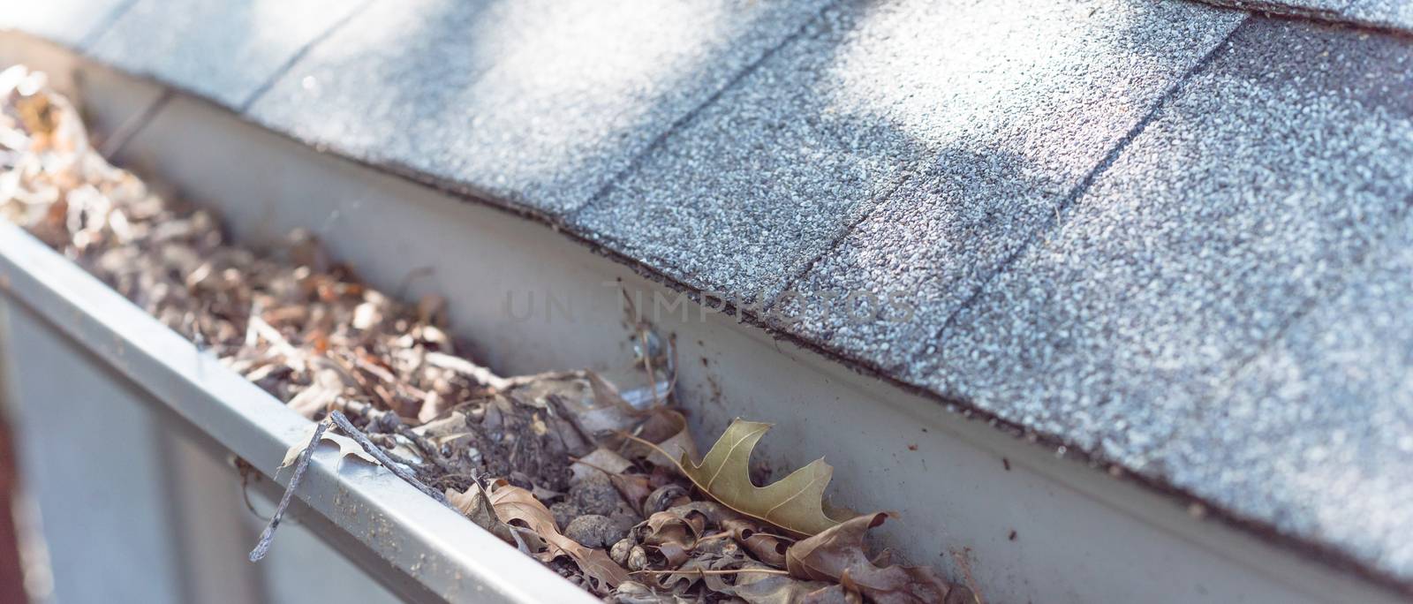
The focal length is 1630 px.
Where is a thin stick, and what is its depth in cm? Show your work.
Pixel: (287, 495)
Endpoints: (254, 561), (324, 422)
Size in the image = sqrt((324 - 254)^2 + (561 - 422)^2) = 156 px
True size ≈ 5.6 cm
Distance = focal length * true size / size in the image = 1630 * 5.6 / 156 = 58.5 cm
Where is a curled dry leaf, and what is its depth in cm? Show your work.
Pixel: (772, 498)
Endpoints: (683, 455), (842, 521)
Size in the image = sqrt((842 - 683)^2 + (521 - 455)^2) = 172 px
True size ≈ 6.4 cm
Distance = focal length * true size / size in the image = 1630 * 6.4 / 172 = 60.7 cm
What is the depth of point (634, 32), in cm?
78.5
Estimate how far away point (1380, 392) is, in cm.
47.6
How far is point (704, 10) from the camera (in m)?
0.775
